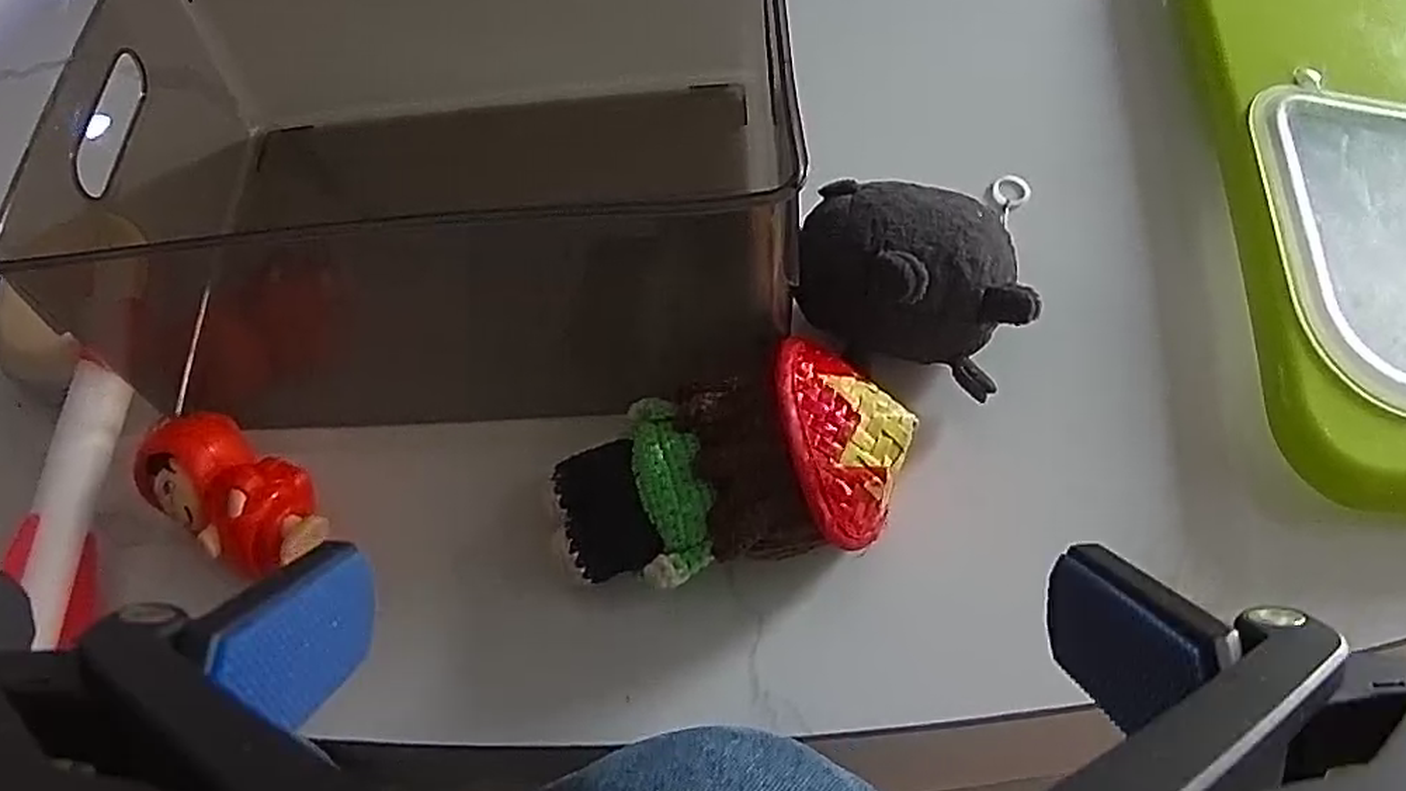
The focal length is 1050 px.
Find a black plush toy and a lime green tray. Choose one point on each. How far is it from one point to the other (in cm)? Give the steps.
Black plush toy: at (903, 270), depth: about 36.3 cm
Lime green tray: at (1285, 4), depth: about 48.8 cm
Gap across the image: about 28.8 cm
Depth gap = 48.8 - 36.3 = 12.5 cm
Straight-line distance = sqrt(gap across the image^2 + depth gap^2) = sqrt(28.8^2 + 12.5^2) = 31.4 cm
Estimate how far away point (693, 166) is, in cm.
48.8
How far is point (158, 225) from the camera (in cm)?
42.8
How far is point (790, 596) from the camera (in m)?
0.376
